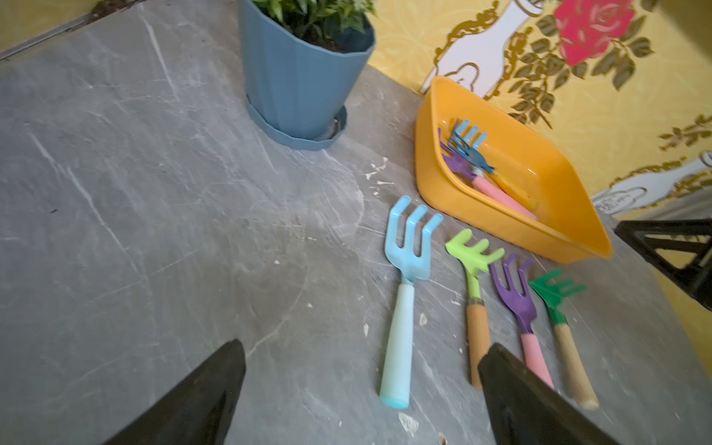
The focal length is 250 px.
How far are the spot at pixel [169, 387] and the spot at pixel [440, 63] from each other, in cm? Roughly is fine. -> 60 centimeters
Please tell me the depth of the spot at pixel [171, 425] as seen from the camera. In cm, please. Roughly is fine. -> 6 centimeters
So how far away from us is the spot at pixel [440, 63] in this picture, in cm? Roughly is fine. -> 50 centimeters
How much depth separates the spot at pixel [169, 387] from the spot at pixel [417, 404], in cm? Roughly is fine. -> 6 centimeters
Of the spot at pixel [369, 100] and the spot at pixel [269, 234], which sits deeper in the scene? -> The spot at pixel [369, 100]
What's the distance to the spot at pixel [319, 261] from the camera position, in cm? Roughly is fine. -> 26 centimeters
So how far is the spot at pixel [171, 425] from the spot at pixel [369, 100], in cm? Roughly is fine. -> 45 centimeters
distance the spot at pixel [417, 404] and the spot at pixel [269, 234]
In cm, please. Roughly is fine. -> 21 centimeters
